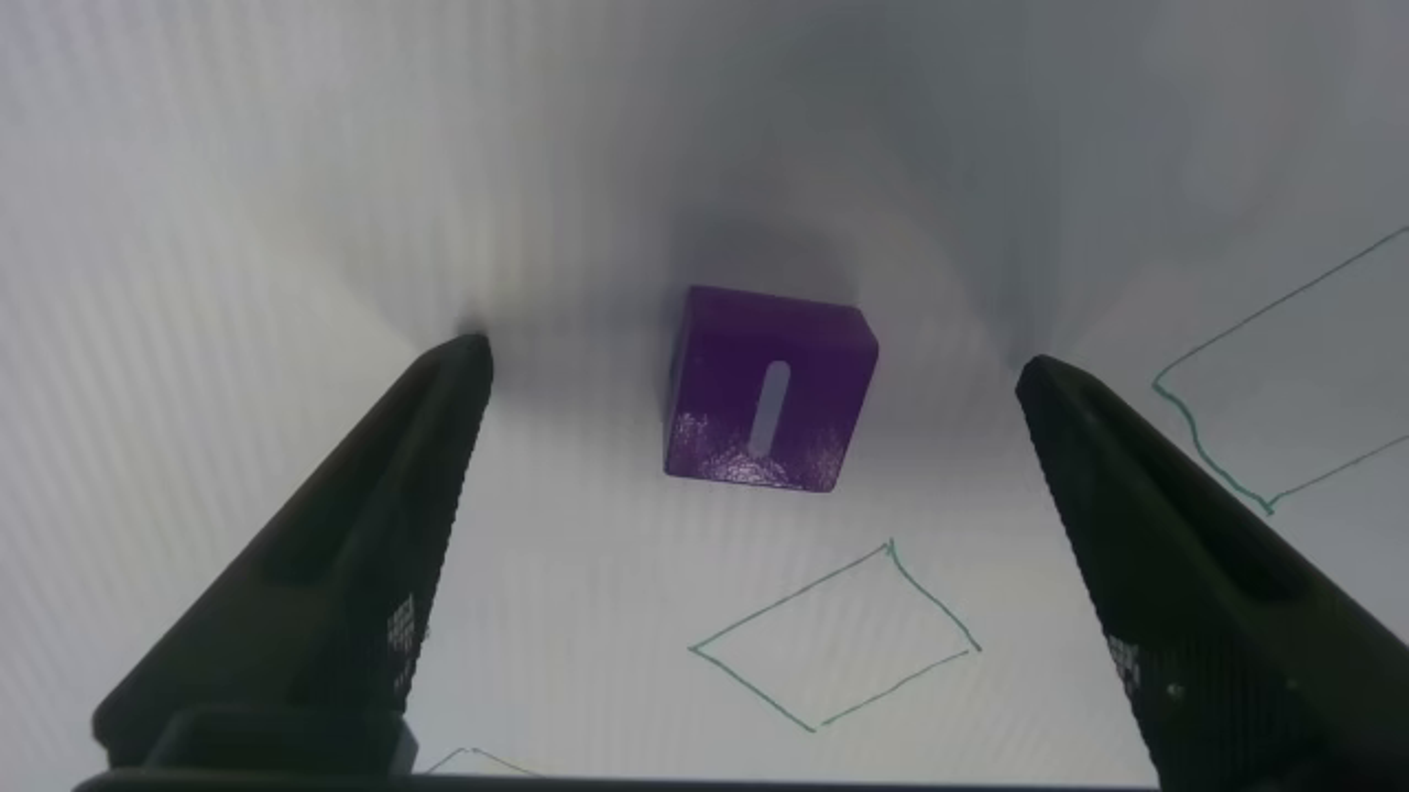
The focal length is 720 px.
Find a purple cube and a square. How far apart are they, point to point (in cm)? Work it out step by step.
Purple cube: pixel (776, 353), depth ≈ 11.0 cm
Square: pixel (859, 634), depth ≈ 16.6 cm
Gap in the image plane ≈ 6.7 cm
Depth gap = 16.6 - 11.0 = 5.6 cm
Straight-line distance = √(gap in the image plane² + depth gap²) = √(6.7² + 5.6²) = 8.7 cm
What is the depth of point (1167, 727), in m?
0.086
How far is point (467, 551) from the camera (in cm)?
15.0
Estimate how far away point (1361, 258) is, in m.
0.122
